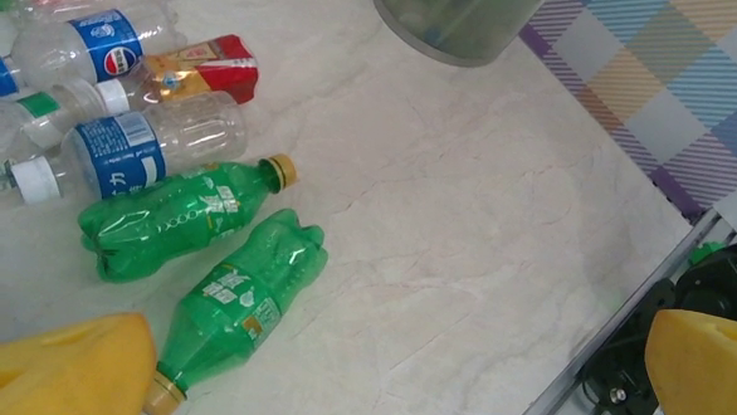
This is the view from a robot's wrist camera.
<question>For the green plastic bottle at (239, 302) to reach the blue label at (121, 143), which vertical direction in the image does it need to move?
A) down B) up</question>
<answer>B</answer>
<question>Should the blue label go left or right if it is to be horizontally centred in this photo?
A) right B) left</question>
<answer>A</answer>
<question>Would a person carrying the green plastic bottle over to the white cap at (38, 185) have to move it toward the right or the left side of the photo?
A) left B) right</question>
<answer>A</answer>
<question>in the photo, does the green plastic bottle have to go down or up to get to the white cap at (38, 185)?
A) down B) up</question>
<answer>B</answer>
